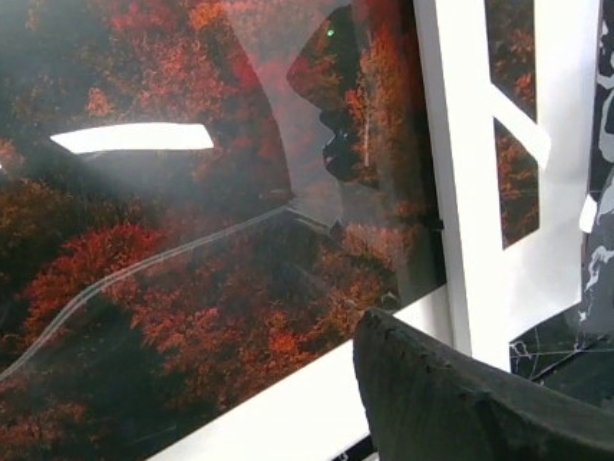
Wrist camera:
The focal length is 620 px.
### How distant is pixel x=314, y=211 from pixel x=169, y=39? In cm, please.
7.9 centimetres

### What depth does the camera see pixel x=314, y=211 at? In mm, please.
220 millimetres

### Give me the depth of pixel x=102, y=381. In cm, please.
18.6 centimetres

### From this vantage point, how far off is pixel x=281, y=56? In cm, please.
19.6 centimetres

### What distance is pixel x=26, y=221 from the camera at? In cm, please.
15.9 centimetres

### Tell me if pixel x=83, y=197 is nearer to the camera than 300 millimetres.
yes

